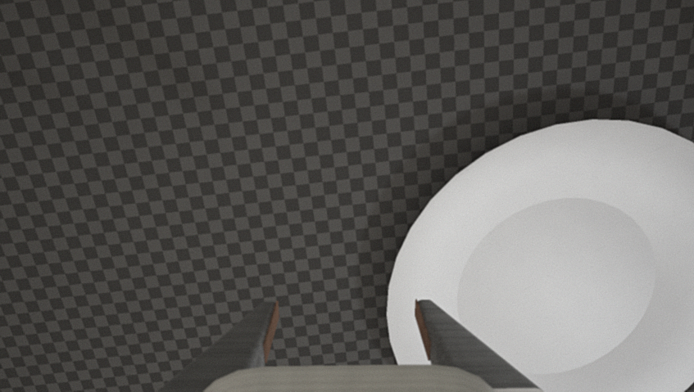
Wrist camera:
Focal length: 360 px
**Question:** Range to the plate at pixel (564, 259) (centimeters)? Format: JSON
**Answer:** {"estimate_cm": 25.8}

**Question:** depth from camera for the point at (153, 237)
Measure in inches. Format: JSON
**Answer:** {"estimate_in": 10.0}

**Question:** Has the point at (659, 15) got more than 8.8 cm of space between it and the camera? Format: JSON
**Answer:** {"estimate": true}

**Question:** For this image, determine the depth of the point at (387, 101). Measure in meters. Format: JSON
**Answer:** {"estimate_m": 0.230}

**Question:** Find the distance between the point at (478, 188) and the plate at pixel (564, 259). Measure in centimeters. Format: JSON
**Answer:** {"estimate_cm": 9.0}

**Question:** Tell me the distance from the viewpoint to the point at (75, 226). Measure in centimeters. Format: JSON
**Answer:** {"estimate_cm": 25.0}

